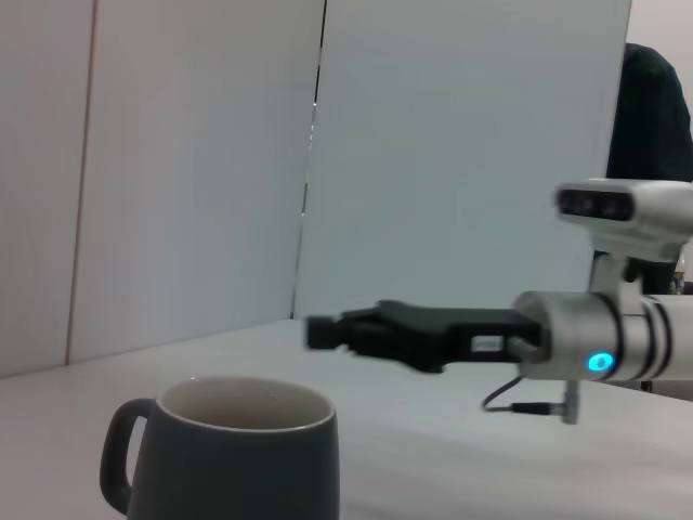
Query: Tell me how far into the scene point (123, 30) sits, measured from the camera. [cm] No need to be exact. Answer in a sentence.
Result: Along the camera's viewing axis, point (123, 30) is 62 cm out.
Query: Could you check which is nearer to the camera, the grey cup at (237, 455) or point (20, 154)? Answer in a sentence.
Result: Looking at the grey cup at (237, 455) and point (20, 154), what sits nearer the lens is the grey cup at (237, 455).
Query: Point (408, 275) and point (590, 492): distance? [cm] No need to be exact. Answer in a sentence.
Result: Point (408, 275) and point (590, 492) sit about 51 cm from each other.
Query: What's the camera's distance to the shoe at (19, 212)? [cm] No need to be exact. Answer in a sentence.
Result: I can't tell, because I don't see any shoe.
